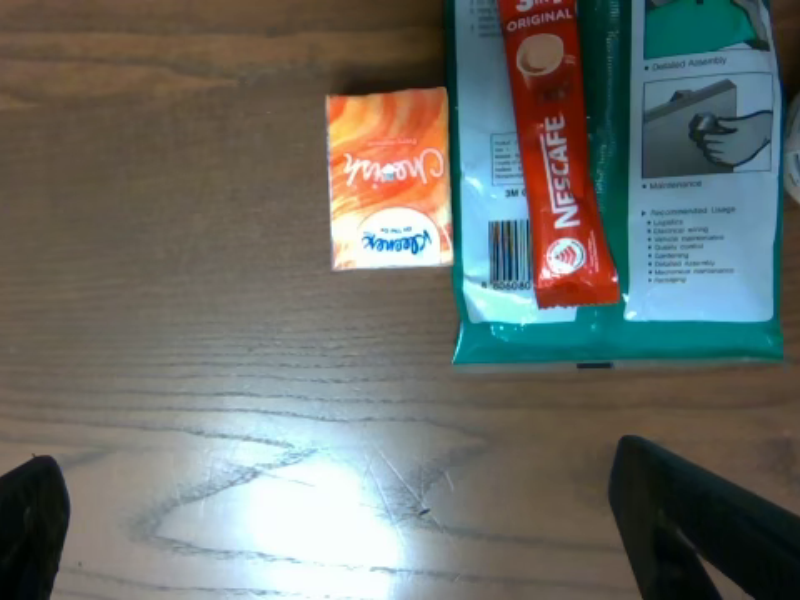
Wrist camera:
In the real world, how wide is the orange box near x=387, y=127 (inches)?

1.9 inches

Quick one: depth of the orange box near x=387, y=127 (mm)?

222 millimeters

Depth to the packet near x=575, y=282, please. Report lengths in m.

0.226 meters

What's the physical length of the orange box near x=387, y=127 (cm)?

7.1 centimeters

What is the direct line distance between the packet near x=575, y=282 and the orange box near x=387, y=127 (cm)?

10.2 centimeters

